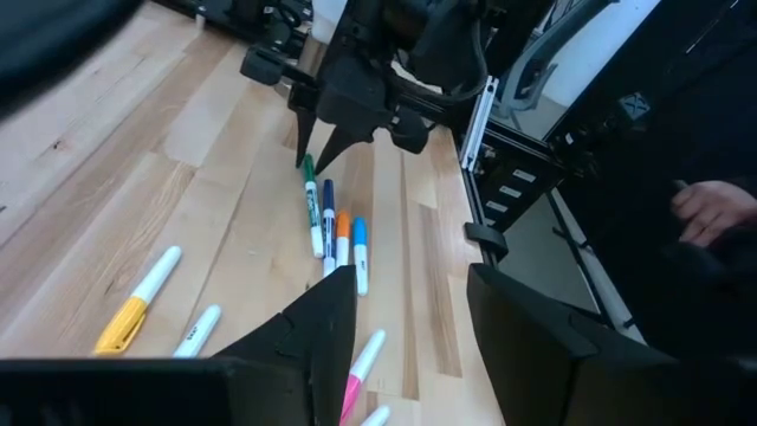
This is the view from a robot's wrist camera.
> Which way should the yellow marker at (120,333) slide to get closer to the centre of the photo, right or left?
right
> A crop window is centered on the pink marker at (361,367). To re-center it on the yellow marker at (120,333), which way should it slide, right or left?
left
